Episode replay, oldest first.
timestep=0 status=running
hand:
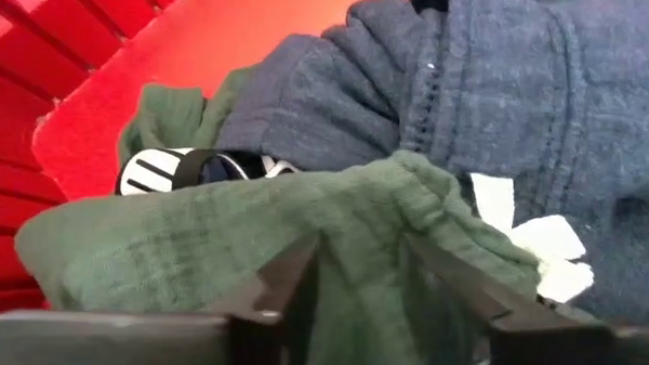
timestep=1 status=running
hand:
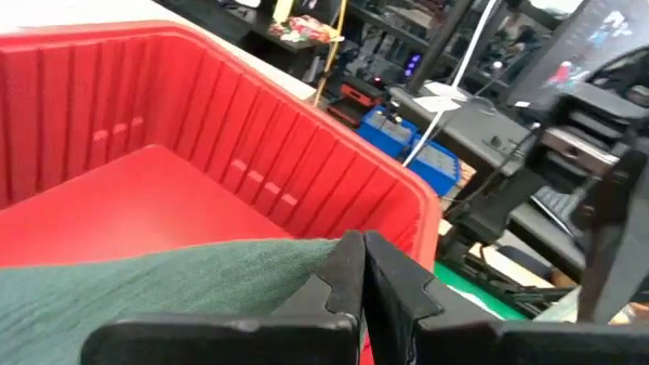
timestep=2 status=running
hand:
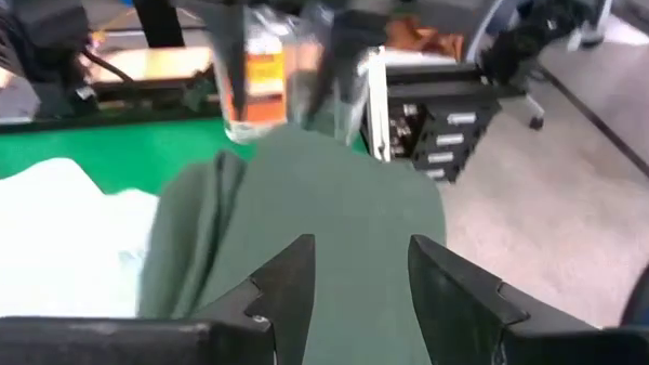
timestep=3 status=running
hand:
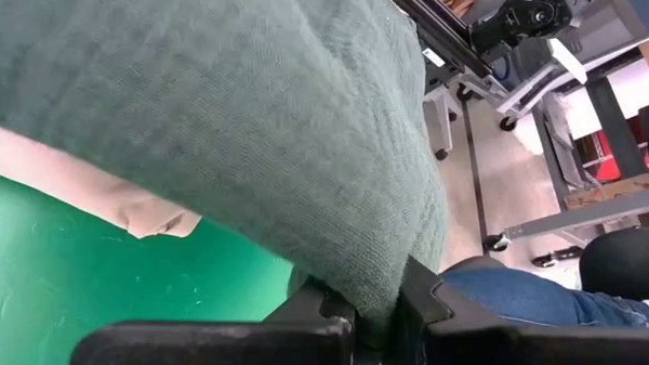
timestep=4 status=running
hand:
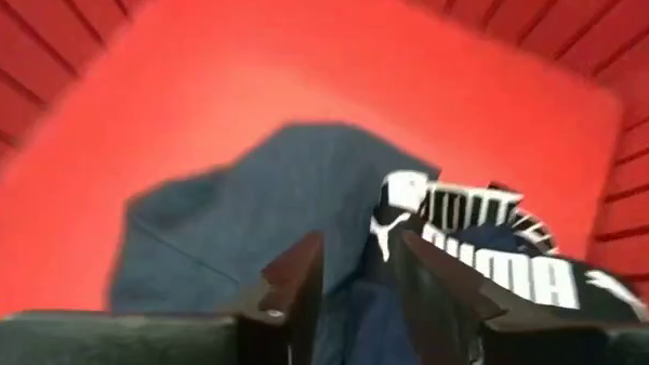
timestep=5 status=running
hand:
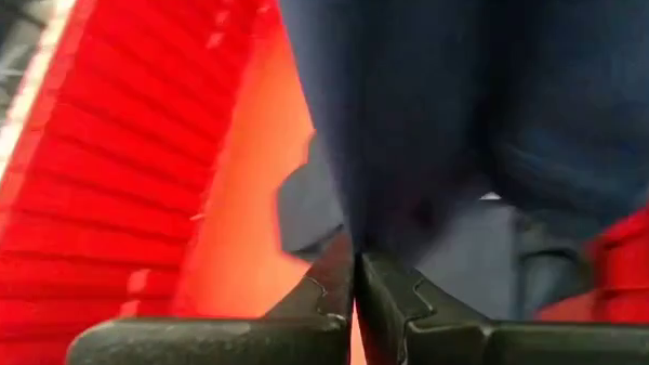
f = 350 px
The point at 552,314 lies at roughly twenty-three centimetres from the camera.
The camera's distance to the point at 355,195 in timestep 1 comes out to fifty centimetres.
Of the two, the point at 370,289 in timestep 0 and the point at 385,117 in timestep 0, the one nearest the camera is the point at 370,289 in timestep 0.
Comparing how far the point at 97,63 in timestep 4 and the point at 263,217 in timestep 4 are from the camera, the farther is the point at 97,63 in timestep 4.
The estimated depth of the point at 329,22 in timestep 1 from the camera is two hundred forty-seven centimetres.
